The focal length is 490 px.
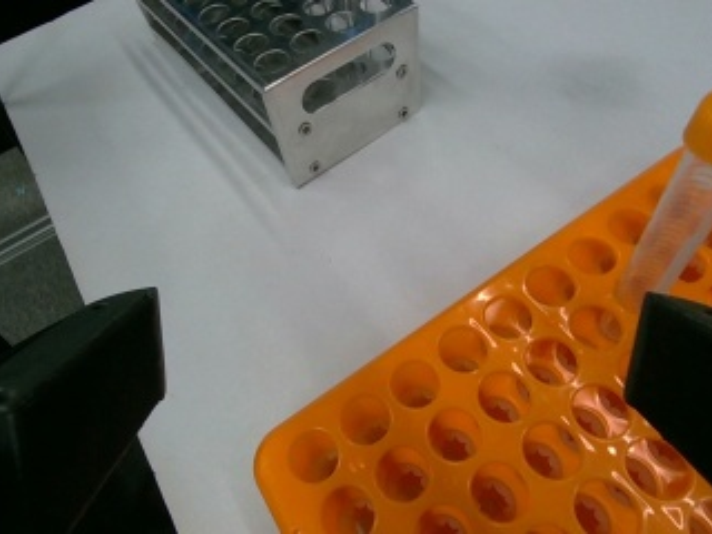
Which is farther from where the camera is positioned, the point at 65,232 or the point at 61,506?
the point at 65,232

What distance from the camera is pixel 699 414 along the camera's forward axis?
0.075 m

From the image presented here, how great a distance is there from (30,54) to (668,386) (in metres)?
0.545

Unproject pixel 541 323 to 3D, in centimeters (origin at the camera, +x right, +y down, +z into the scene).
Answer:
(7.0, 2.1, 18.4)

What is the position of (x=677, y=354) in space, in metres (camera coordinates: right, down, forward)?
(0.052, 0.014, 0.079)

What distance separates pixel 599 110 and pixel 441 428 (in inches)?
9.30

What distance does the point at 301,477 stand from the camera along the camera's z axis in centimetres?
16.8

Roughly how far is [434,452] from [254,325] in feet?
0.416

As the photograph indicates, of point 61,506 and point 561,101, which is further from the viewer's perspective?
point 561,101

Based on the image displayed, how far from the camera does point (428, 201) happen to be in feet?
0.933

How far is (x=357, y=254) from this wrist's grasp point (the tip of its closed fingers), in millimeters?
160

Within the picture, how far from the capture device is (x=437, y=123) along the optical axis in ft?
1.040

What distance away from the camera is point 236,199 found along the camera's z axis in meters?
0.307

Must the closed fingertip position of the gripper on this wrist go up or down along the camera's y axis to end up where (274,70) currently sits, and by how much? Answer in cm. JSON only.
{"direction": "up", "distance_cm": 11.0}

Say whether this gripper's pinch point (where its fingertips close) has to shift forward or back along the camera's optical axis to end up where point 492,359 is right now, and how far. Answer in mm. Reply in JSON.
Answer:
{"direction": "forward", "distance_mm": 67}

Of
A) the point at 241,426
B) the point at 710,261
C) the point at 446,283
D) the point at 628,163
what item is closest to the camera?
the point at 710,261

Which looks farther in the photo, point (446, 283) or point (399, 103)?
point (399, 103)

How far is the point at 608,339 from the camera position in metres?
0.180

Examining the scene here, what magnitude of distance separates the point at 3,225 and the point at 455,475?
149.6 cm

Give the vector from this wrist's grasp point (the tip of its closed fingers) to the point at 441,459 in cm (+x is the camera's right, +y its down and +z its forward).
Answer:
(2.3, 5.9, 5.1)

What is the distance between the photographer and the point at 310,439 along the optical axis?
0.575 ft

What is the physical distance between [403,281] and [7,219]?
55.92 inches

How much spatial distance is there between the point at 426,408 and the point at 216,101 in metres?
0.289

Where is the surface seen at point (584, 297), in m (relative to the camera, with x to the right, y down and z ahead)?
(0.088, 0.012, 0.188)

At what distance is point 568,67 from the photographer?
0.328m

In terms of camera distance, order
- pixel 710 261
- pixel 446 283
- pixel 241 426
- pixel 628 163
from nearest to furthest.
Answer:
pixel 710 261
pixel 241 426
pixel 446 283
pixel 628 163

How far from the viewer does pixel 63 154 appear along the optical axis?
35.5 centimetres
